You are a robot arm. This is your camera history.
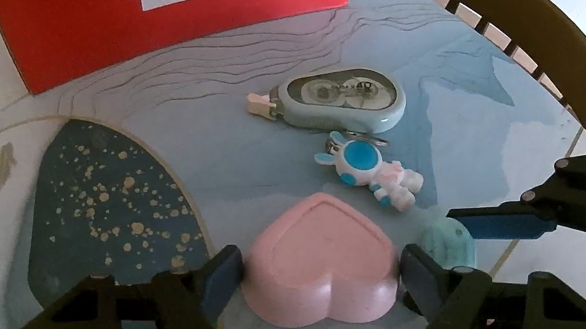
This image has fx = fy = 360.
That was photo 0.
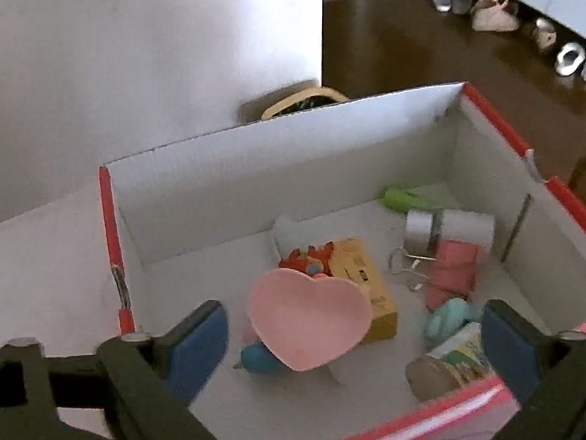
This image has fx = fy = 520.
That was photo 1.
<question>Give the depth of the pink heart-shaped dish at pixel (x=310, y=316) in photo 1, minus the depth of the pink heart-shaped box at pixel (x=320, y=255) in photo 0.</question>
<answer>0.160 m.</answer>
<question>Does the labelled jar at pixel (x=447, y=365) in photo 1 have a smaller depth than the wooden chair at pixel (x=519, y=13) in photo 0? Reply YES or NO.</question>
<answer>YES.</answer>
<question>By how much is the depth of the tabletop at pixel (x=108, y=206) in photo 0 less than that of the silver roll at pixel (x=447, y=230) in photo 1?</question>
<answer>0.207 m.</answer>
